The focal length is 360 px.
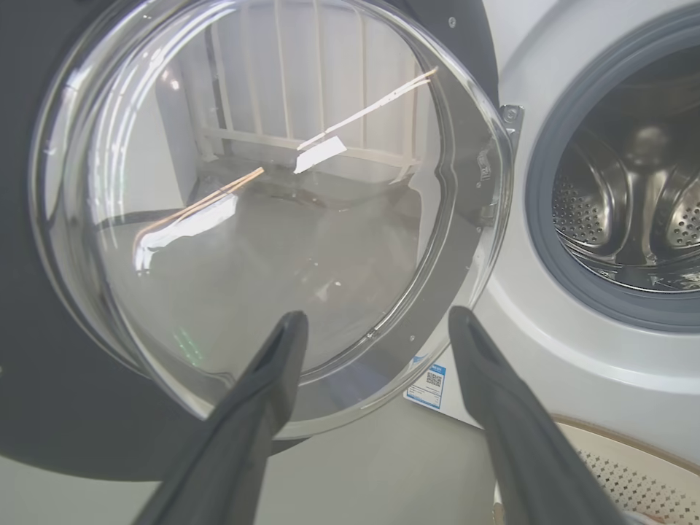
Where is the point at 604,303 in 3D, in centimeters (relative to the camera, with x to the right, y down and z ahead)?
(31.0, 5.1, 40.8)

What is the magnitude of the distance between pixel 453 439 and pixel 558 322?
0.288 meters

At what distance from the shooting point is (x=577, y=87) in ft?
1.050

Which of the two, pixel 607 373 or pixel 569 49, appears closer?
pixel 569 49

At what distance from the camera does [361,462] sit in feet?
1.896

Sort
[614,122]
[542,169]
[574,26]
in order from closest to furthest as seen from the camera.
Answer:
[574,26]
[542,169]
[614,122]

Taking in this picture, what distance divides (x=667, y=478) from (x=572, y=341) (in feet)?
0.708

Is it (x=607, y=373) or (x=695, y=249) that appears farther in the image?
(x=695, y=249)

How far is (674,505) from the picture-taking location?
415 millimetres

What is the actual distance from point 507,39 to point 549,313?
32.9 centimetres

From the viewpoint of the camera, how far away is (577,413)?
472 mm

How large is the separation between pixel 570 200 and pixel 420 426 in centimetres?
50.7

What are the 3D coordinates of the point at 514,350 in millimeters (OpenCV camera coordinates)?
(227, 123, 479)

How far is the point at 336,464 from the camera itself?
1.898ft

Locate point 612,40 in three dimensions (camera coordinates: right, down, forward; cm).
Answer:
(23.3, -19.9, 28.6)

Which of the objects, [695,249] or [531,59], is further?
[695,249]

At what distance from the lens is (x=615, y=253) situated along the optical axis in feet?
2.112

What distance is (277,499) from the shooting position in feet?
1.756

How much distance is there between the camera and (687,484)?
402 mm

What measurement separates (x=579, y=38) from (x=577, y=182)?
0.394 m

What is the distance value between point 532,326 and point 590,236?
32.7 centimetres

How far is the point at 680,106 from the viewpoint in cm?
47.6

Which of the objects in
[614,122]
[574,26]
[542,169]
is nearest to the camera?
[574,26]
